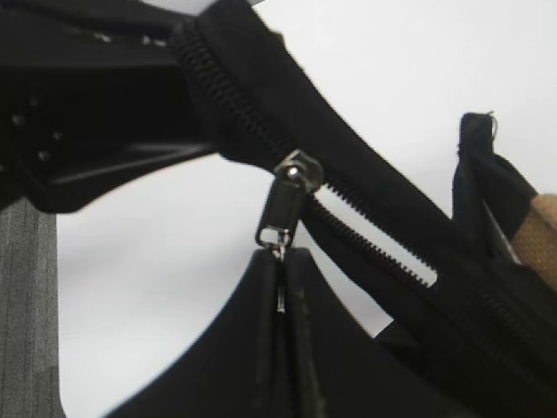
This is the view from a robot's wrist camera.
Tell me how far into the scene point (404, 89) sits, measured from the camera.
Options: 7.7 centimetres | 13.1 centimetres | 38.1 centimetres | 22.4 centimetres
38.1 centimetres
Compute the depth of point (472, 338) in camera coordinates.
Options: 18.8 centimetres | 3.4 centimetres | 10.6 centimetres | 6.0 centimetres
10.6 centimetres
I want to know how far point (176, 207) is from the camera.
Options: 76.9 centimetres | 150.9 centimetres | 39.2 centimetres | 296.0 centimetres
39.2 centimetres
